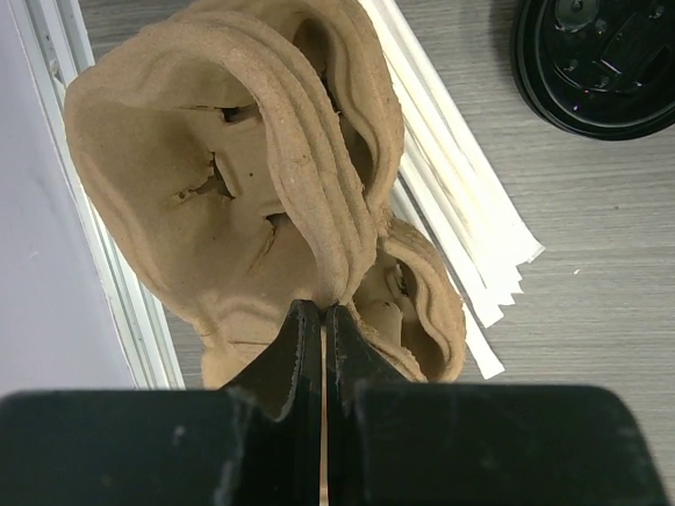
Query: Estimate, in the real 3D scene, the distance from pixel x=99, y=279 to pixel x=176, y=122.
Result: About 24.6 cm.
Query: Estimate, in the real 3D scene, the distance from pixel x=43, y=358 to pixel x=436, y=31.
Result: About 32.1 cm.
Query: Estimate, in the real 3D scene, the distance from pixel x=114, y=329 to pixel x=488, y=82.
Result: About 34.5 cm.
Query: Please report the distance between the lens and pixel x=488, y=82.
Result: About 23.3 cm.
